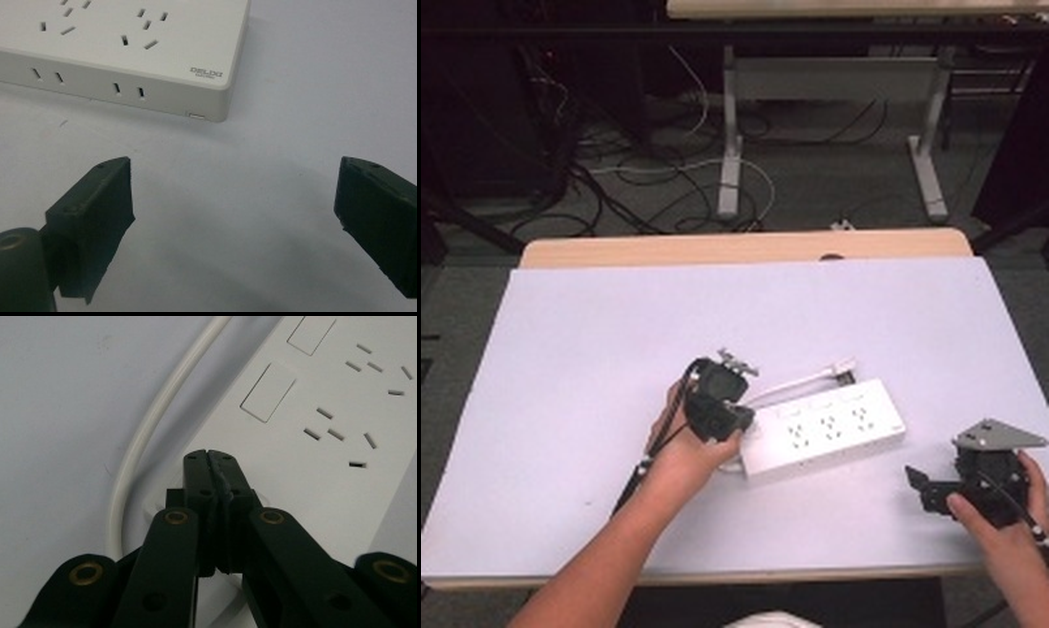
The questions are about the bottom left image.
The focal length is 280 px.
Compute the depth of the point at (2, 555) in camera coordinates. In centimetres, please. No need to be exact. 12 centimetres, roughly.
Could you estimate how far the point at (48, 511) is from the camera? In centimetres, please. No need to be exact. It's 13 centimetres away.
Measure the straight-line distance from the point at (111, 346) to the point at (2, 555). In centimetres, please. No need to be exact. About 12 centimetres, straight-line.
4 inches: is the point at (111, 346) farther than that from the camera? yes
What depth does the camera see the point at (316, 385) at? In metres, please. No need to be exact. 0.13 metres.
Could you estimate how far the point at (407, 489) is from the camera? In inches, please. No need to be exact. 6 inches.
